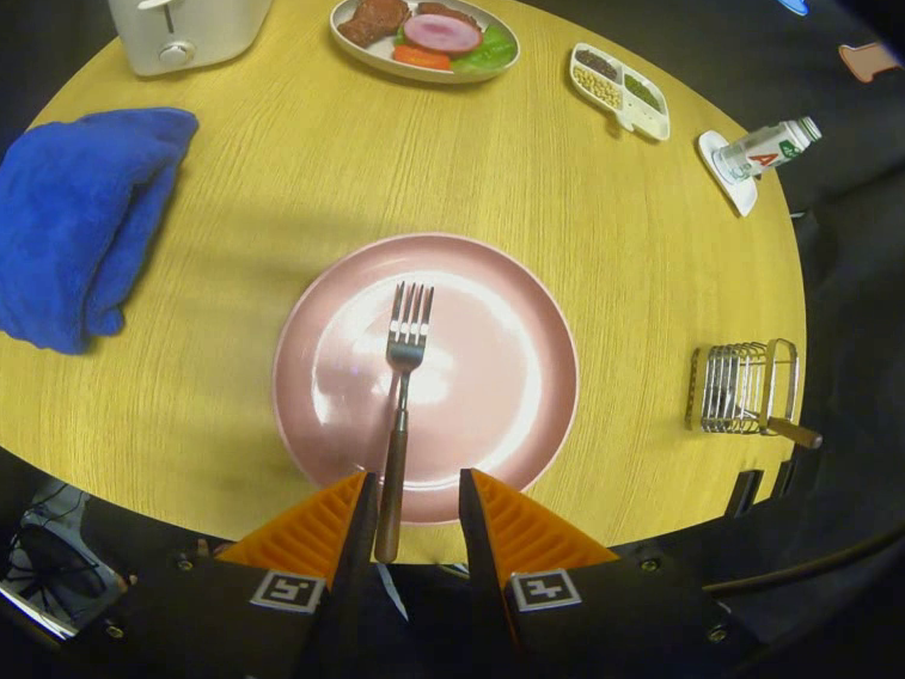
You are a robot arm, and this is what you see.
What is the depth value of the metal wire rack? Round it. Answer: It's about 31cm away.
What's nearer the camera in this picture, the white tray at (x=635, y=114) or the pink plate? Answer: The pink plate is the nearer one.
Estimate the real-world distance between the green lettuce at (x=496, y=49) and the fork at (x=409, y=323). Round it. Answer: Around 35cm.
